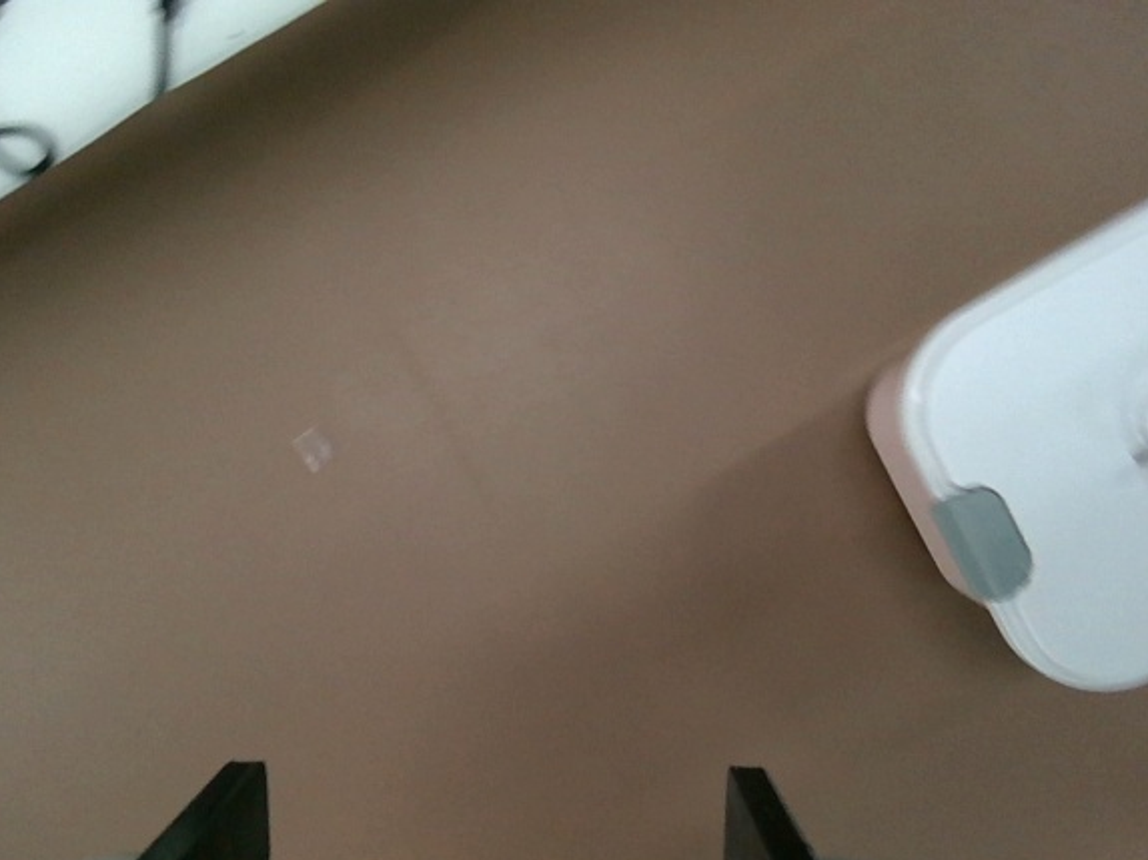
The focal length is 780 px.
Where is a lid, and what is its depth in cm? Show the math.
Pixel: (1044, 395)
Edge pixels: (1041, 265), (1041, 668)
Apparent span = 668 − 265 = 403 px
Actual span ≈ 22.5 cm
Distance = focal length × actual span / apparent span = 780 × 22.5 / 403 = 43.5 cm
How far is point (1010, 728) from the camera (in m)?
0.58
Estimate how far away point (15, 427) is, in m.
0.58
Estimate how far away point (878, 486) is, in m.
0.56
